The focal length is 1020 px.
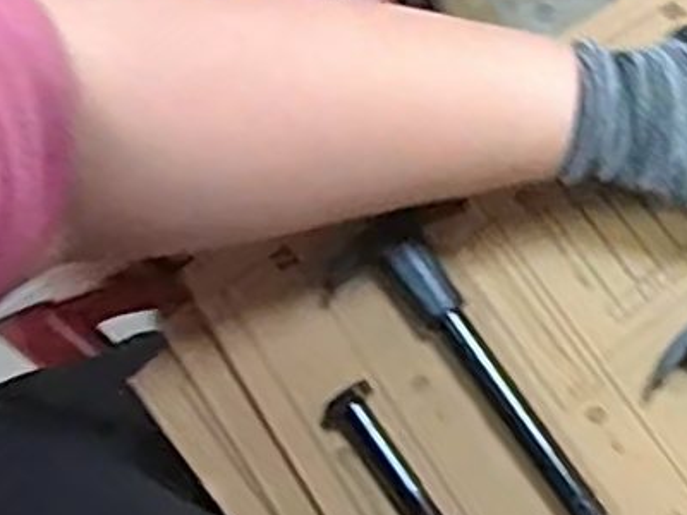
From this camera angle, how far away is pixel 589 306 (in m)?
0.369

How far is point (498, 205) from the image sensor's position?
1.258ft

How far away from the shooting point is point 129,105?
0.923 ft

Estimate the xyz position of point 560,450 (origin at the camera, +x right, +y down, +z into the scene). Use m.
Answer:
(0.077, 0.068, 0.358)

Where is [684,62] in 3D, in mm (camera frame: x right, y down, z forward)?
(118, -67, 335)

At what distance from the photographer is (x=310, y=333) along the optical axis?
1.250 feet

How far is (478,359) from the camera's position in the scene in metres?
0.368

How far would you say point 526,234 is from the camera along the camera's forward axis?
37.8 cm

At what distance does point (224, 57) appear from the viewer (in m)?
0.297

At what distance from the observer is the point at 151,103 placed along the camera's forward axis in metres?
0.285

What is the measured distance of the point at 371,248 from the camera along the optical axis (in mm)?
378
